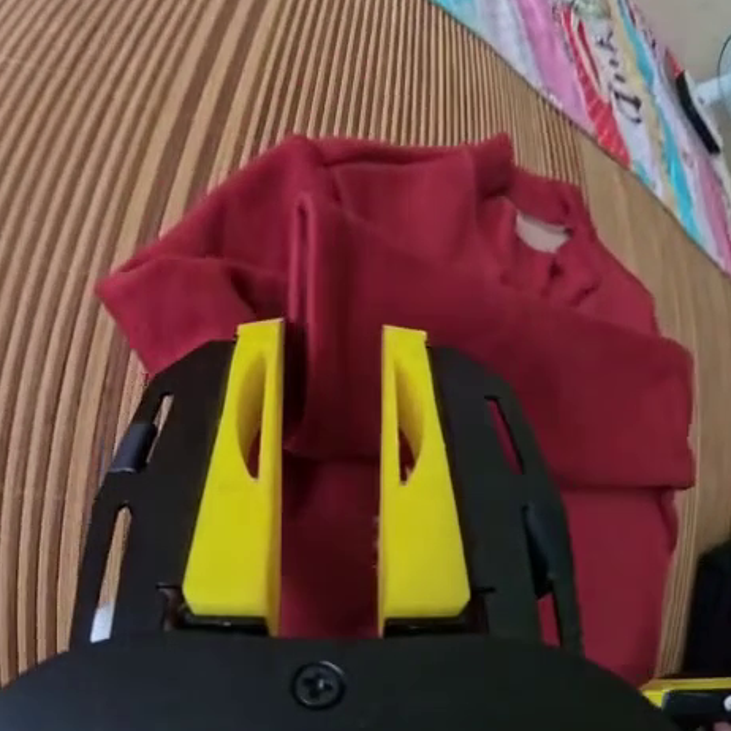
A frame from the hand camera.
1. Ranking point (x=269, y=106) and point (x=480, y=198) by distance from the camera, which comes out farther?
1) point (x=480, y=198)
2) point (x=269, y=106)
1
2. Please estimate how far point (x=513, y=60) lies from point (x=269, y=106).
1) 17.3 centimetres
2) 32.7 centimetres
2
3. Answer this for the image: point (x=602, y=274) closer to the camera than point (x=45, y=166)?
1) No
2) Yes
1
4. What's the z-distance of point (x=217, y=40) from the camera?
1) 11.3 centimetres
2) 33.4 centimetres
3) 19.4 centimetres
3
